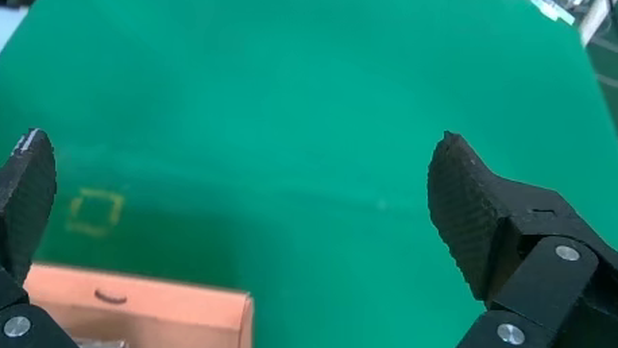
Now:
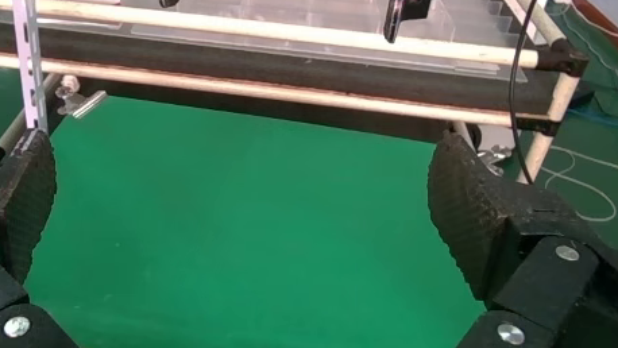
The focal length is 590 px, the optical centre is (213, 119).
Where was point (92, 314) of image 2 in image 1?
[119, 158]
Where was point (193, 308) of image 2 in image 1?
[233, 154]
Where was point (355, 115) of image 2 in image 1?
out of view
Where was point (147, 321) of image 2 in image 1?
[181, 167]
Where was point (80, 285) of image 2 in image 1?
[103, 125]
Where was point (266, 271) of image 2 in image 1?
[314, 117]
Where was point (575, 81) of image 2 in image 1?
out of view
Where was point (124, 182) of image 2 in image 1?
[150, 15]
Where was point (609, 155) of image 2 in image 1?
out of view
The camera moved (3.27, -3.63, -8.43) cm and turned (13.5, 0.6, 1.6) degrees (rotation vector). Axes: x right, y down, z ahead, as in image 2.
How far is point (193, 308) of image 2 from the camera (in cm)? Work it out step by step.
In image 1: (233, 154)
Lens distortion: small
Without the rotation = (233, 154) rotated by (-13.5, -0.6, -1.6) degrees = (231, 298)
Shift in x = 231 - 193 = 38 px
Pixels from centre = 231 - 213 = 18 px
Depth = (focal length * move right - pixels from centre * move ahead) / shift = (590 * 3.27 - 18 * (-8.43)) / 38 = (1929.3 - (-151.74)) / 38 = 2081.04 / 38 = 54.8 cm
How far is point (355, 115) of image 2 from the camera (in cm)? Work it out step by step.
In image 1: out of view, so can't triangulate
Depth by eye: about 106.6 cm
